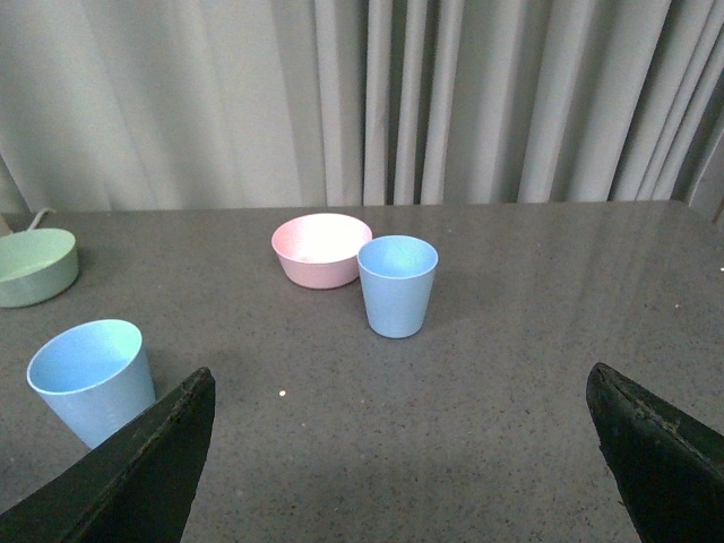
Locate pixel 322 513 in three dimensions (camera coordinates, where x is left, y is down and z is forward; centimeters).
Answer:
(2.7, 16.2, 30.7)

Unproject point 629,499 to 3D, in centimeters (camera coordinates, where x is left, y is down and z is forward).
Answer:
(-5.2, 4.3, 8.7)

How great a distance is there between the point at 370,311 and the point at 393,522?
0.198m

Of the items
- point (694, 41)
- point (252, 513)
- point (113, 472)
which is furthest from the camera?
point (694, 41)

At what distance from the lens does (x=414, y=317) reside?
44.1cm

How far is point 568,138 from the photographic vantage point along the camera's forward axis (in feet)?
2.209

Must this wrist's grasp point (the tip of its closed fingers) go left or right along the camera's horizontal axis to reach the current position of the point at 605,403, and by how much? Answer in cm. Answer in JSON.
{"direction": "right", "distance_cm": 4.3}

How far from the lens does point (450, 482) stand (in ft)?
1.063

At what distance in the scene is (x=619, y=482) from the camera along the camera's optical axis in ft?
0.293

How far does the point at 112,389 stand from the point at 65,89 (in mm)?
530

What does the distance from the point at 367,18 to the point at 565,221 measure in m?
0.399

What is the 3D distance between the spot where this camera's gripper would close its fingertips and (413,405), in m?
0.298

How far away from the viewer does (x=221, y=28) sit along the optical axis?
580 millimetres

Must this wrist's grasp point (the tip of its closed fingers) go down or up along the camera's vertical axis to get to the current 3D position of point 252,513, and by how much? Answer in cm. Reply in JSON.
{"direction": "down", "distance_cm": 14.0}

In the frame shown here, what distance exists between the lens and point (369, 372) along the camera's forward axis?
0.416 metres

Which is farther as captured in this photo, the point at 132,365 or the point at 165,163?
the point at 165,163

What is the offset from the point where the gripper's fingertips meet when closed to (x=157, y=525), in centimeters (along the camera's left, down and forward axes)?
(4.3, 2.0, -2.4)

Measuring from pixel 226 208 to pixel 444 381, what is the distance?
0.487m

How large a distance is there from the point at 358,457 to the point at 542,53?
581 millimetres

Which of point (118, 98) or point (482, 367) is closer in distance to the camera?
point (482, 367)

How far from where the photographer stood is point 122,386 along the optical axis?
1.073 ft

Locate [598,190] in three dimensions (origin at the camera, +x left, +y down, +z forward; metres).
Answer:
(-0.374, -0.136, 0.707)

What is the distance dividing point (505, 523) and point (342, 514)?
110mm

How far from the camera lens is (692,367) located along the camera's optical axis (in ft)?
1.364

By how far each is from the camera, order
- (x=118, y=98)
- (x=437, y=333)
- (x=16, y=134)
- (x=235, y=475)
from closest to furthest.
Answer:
(x=235, y=475), (x=437, y=333), (x=118, y=98), (x=16, y=134)

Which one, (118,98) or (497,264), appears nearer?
(497,264)

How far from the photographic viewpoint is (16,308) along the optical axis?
511mm
